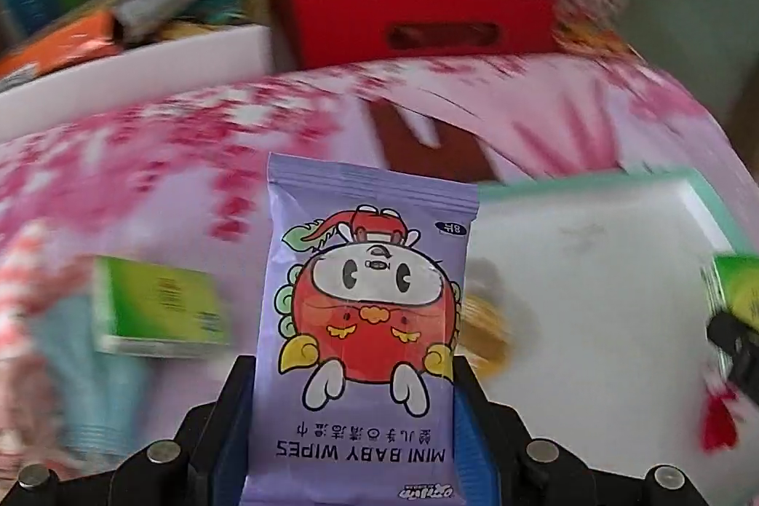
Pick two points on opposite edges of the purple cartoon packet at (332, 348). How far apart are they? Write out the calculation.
Physical size ≈ 4.6 cm
Opposite edges: (259, 342), (451, 359)
Apparent size = √((451 − 259)² + (359 − 342)²) = 193 px
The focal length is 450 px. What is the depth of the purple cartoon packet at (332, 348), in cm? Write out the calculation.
Distance = focal length × physical size ÷ apparent size = 450 × 4.6 ÷ 193 = 10.7 cm
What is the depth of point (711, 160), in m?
0.333
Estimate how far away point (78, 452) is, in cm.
16.9
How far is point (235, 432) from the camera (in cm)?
8.1
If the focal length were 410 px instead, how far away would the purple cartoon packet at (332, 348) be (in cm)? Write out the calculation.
Distance = focal length × physical size ÷ apparent size = 410 × 4.6 ÷ 193 = 9.8 cm
